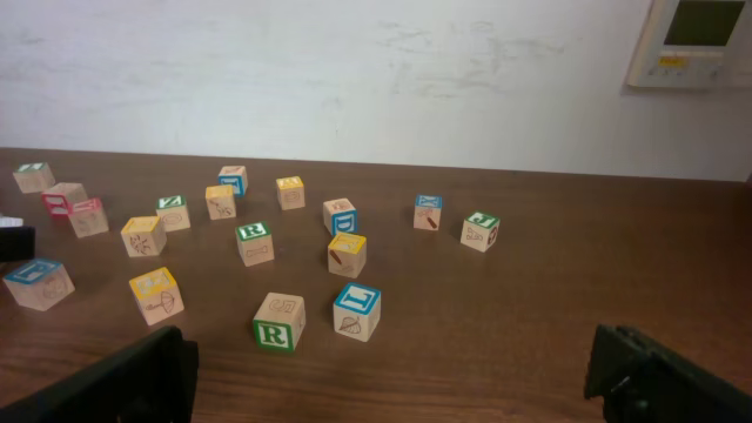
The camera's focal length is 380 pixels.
Is the wooden block at (40, 286) left or right of the gripper, and by how much? (Unit: inches) Reply in plain English. Should be 11 in to the left.
How far forward of the tool tip is the wooden block at (40, 286), along the tool axis? (Unit: inches) Reply in plain English. Estimated 8 in.
